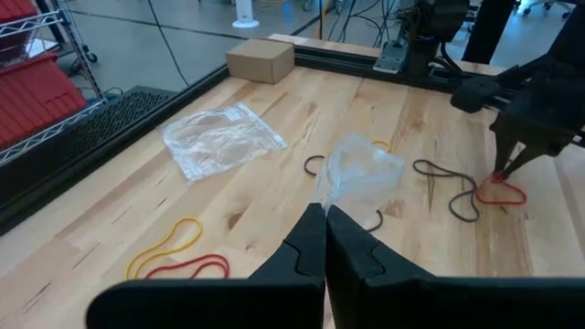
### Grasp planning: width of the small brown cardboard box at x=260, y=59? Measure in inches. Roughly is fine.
6

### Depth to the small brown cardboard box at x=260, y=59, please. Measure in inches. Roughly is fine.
23

